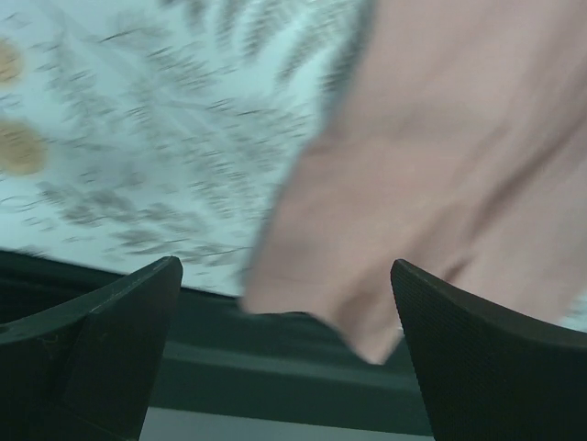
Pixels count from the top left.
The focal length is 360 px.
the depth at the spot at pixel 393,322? 24 centimeters
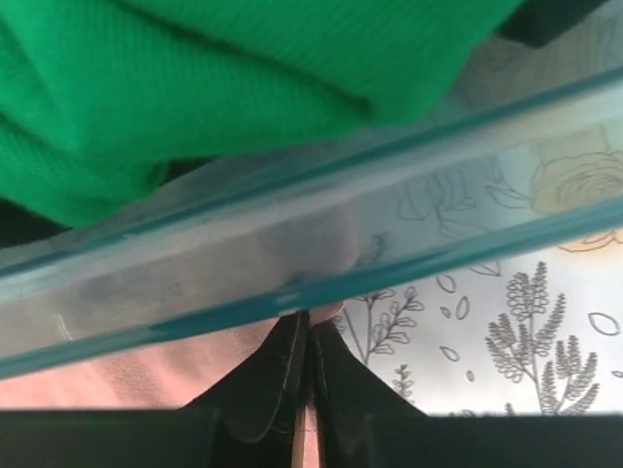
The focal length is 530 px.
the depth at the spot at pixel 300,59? 4 centimeters
